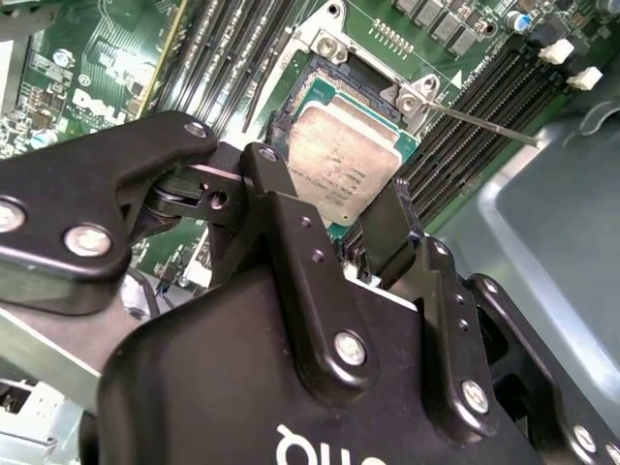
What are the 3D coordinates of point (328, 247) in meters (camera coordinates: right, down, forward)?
(0.005, 0.004, 0.087)

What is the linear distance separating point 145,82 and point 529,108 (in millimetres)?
186

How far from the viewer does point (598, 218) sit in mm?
154

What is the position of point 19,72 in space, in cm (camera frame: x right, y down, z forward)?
(-13.4, -7.4, 17.6)

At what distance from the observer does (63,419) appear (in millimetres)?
218

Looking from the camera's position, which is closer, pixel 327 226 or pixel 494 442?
pixel 494 442

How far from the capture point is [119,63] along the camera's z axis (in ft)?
0.580

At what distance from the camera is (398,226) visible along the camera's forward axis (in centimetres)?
13.8

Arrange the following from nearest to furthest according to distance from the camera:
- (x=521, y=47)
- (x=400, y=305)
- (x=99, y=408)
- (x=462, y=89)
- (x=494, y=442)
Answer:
(x=99, y=408) < (x=494, y=442) < (x=400, y=305) < (x=521, y=47) < (x=462, y=89)

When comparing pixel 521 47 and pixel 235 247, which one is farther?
pixel 521 47

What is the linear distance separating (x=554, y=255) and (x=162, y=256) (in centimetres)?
21.4

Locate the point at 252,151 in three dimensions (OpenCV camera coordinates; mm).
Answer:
(-16, -23, 111)

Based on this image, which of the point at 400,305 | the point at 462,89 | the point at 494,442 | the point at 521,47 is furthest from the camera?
the point at 462,89

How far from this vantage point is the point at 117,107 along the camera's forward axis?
0.189 meters

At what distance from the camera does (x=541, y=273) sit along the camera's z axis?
0.163 meters

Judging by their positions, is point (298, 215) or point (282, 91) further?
point (282, 91)

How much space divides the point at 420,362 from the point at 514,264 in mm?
118

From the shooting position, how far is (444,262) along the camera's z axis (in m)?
0.118

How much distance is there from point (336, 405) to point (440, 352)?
1.14 inches

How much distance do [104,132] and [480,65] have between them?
0.167m

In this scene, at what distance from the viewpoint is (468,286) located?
0.408 ft

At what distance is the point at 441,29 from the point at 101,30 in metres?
0.149

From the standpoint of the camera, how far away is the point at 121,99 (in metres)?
0.187
